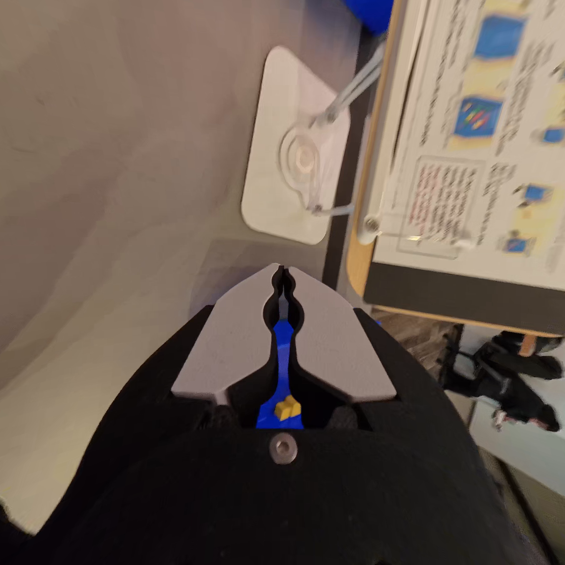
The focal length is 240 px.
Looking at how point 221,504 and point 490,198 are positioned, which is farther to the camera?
point 490,198

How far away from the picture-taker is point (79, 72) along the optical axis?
0.202 metres

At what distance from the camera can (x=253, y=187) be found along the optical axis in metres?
0.318

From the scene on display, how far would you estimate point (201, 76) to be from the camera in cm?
25.7

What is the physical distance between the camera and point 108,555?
0.038 metres

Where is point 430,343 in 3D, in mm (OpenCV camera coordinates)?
(2033, 840, 3246)

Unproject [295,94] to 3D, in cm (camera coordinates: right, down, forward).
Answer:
(1.8, -25.6, 32.4)

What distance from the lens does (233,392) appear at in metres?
0.065

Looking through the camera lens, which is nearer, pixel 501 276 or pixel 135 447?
pixel 135 447

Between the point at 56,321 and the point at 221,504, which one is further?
the point at 56,321

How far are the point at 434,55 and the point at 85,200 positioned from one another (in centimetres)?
32.9

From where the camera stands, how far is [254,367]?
0.072 meters

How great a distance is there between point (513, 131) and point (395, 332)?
8.545 ft

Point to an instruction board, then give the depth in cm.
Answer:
(477, 146), 20.0 cm

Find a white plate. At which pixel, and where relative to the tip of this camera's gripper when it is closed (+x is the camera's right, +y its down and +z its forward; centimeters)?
(293,171), offset (1.5, -15.2, 19.6)

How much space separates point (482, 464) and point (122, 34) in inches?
14.20

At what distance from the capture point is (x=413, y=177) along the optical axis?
0.695 feet

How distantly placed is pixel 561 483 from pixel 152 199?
268.20 inches

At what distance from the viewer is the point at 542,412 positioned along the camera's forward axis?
9.285 ft
